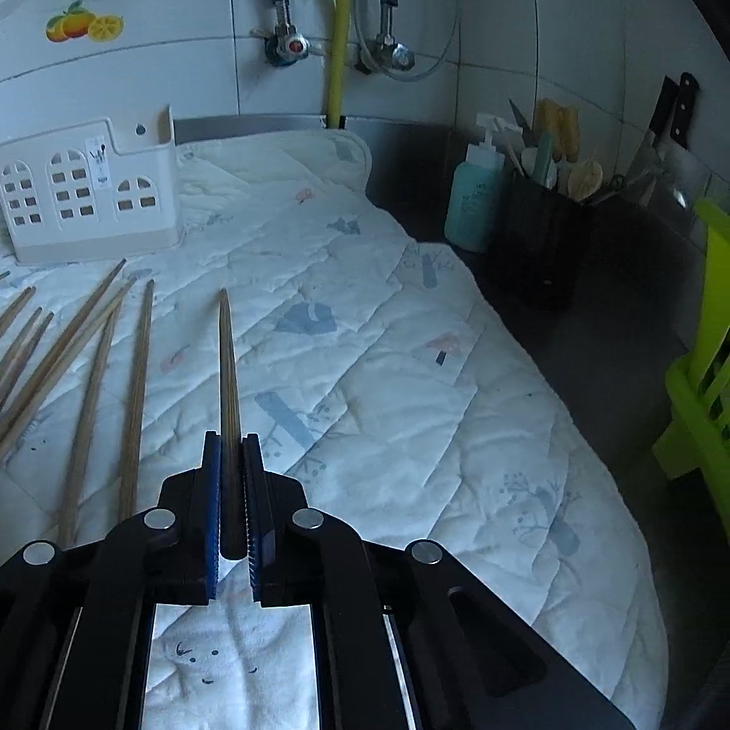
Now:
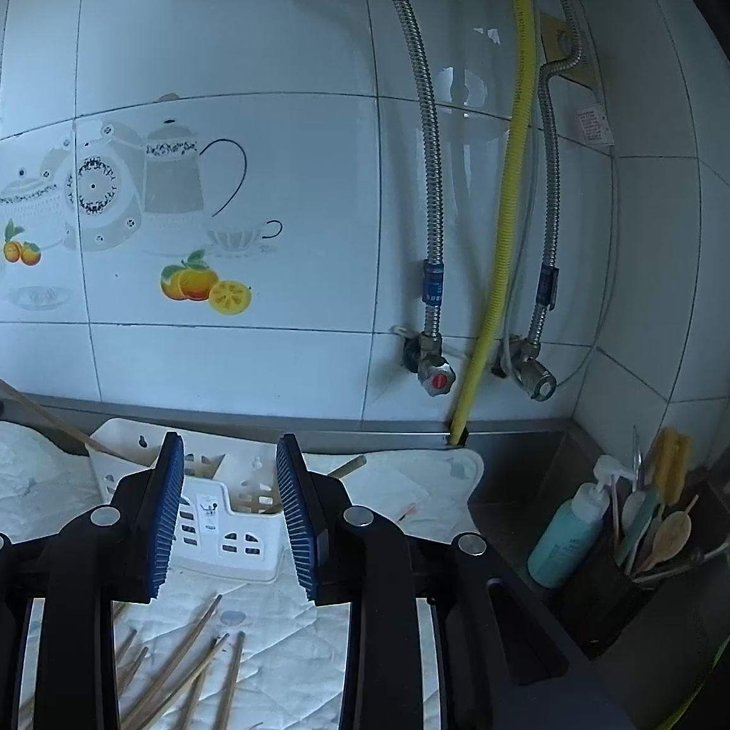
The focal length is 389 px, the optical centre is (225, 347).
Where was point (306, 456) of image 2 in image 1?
[192, 144]
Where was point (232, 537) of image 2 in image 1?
[125, 187]
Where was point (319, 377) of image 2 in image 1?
[192, 79]
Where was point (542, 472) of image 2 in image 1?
[437, 172]
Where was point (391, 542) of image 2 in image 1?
on the gripper
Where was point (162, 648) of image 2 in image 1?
[68, 313]
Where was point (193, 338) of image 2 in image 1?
[76, 68]
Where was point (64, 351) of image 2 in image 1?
out of view
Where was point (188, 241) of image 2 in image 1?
out of view
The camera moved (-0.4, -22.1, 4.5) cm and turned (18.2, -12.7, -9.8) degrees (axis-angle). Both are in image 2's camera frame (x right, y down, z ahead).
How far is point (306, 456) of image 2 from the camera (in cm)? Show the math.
In image 1: (192, 144)
Lens distortion: too large to triangulate
Depth ≈ 42.4 cm
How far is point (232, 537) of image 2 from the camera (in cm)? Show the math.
In image 1: (125, 187)
Lens distortion: too large to triangulate
Depth ≈ 33.0 cm
